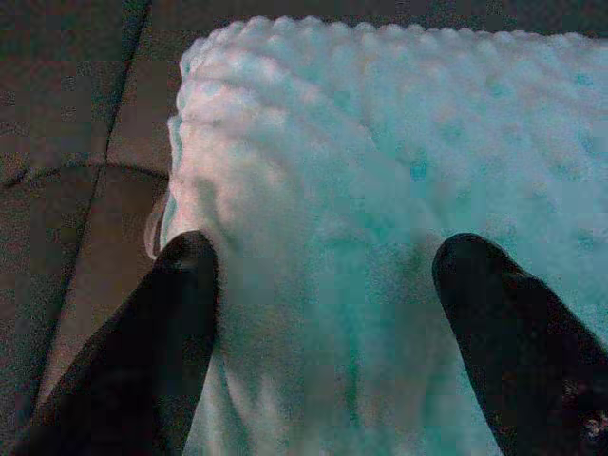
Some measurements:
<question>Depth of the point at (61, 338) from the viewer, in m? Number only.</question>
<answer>0.208</answer>
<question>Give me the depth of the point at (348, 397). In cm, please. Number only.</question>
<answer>9.6</answer>
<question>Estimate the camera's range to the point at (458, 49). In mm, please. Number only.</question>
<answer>166</answer>
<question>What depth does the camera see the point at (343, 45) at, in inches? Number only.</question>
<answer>6.3</answer>
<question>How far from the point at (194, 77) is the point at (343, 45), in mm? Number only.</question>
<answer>62</answer>
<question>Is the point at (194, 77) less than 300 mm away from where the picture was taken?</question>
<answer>yes</answer>
